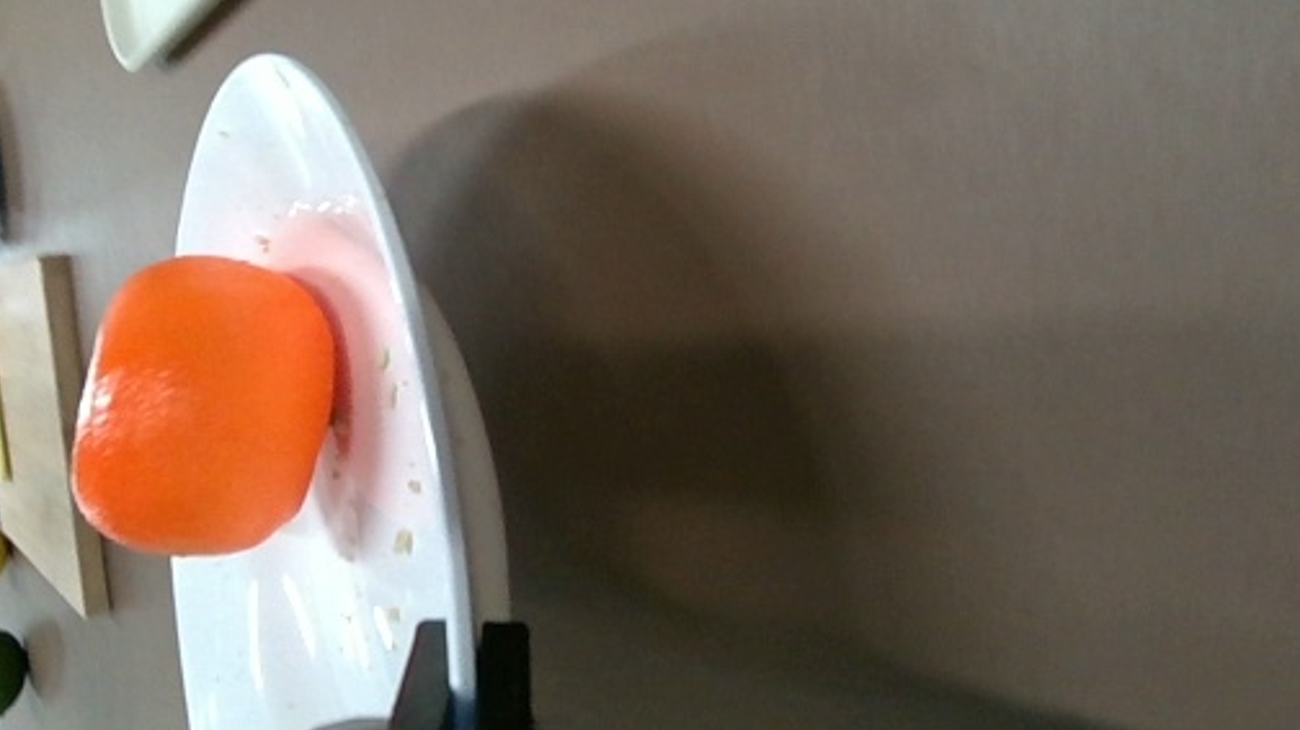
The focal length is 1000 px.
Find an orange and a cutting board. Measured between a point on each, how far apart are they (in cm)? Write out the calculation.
Orange: at (205, 419), depth: about 23.7 cm
Cutting board: at (32, 292), depth: about 64.8 cm
Offset across the image: about 25.7 cm
Depth offset = 64.8 - 23.7 = 41.1 cm
Total distance = sqrt(offset across the image^2 + depth offset^2) = sqrt(25.7^2 + 41.1^2) = 48.5 cm
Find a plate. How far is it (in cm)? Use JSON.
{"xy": [295, 628], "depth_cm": 28.8}
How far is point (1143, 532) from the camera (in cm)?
13.4
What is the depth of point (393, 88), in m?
0.278
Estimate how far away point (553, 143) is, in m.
0.225
